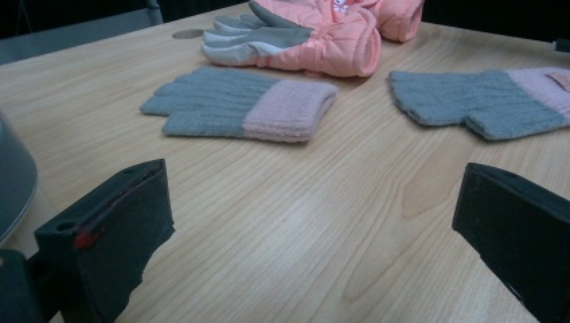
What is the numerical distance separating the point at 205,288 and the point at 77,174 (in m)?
0.131

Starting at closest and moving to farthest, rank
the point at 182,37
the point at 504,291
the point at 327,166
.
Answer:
the point at 504,291 → the point at 327,166 → the point at 182,37

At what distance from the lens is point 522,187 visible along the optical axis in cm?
6.9

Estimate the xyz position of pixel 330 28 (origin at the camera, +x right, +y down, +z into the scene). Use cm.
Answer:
(4.4, -13.0, 28.5)

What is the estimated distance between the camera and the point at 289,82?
0.255 m

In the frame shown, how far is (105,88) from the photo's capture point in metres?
0.298

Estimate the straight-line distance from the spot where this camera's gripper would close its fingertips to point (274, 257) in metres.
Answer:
0.051

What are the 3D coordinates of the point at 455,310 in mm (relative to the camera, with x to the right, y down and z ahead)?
(71, 62, 121)

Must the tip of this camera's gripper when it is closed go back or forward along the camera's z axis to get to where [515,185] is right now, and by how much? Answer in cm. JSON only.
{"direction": "back", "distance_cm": 4.3}

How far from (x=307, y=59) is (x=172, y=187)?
179 mm

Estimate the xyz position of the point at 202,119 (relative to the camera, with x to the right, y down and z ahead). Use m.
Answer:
(-0.064, -0.033, 0.227)

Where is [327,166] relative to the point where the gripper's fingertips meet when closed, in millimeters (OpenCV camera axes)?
(18, -5, 80)

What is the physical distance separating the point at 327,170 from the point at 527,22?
0.435 m

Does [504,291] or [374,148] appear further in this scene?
[374,148]

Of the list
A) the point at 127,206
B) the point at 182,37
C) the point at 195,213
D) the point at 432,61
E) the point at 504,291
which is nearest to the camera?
the point at 127,206

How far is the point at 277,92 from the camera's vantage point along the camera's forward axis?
24.2 centimetres

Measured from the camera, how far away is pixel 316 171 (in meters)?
0.190

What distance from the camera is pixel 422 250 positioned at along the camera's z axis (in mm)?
143

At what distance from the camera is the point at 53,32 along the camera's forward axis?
1.260 m

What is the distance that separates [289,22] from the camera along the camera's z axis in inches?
12.40

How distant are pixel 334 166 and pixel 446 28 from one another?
0.350 meters

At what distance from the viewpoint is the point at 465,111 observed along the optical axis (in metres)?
0.231

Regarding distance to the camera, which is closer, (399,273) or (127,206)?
(127,206)

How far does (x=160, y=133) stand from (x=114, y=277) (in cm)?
18.3

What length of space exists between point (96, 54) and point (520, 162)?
464 mm

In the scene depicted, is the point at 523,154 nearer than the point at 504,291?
No

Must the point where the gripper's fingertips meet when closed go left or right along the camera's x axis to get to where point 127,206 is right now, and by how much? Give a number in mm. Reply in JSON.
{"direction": "left", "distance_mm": 47}
